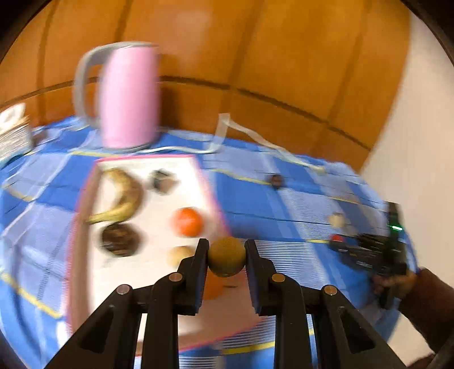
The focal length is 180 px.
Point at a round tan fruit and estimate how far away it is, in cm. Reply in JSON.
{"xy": [227, 257], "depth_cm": 10.2}
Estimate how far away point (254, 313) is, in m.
0.163
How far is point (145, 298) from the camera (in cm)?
6.6
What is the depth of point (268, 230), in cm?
27.7
